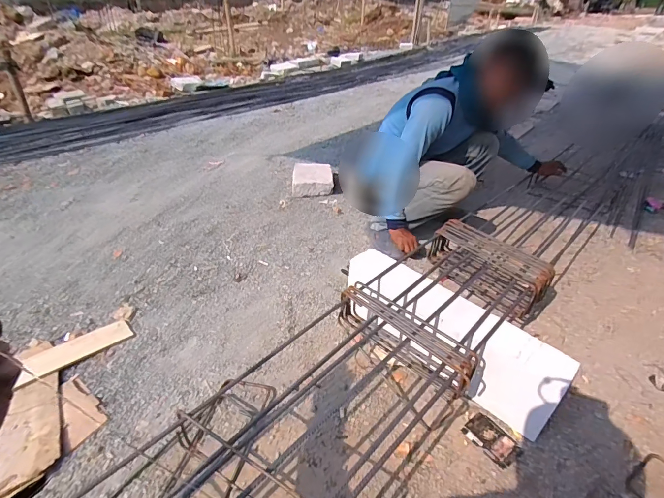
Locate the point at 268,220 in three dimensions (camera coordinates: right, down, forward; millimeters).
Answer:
(-255, -115, 1516)

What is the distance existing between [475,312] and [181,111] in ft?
7.191

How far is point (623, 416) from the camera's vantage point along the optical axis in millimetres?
885

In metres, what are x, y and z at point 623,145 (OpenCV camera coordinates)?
(1.497, -0.530, 1.956)

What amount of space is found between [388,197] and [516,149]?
0.567 metres

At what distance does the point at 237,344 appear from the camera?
1038 millimetres

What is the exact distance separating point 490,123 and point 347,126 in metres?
1.204

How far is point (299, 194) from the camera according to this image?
5.370ft

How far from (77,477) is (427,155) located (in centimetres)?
123.7

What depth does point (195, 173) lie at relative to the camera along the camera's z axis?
5.827ft

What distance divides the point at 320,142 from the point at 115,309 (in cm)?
140.9

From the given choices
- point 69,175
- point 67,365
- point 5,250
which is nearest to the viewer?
point 67,365

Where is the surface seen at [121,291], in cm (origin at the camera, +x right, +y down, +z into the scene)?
(-64.8, 12.9, 117.1)

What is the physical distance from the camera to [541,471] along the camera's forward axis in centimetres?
79.3

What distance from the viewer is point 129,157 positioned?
6.115 feet

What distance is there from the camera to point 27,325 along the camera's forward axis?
102.9 centimetres

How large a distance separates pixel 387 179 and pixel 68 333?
1.066m

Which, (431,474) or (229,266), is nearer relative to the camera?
(431,474)

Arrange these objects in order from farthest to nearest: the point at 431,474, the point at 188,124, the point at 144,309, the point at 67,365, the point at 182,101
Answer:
1. the point at 182,101
2. the point at 188,124
3. the point at 144,309
4. the point at 67,365
5. the point at 431,474

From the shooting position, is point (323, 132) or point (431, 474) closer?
point (431, 474)

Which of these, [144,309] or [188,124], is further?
[188,124]

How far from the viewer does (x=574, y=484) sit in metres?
0.776

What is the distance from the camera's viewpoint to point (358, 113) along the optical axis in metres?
2.501
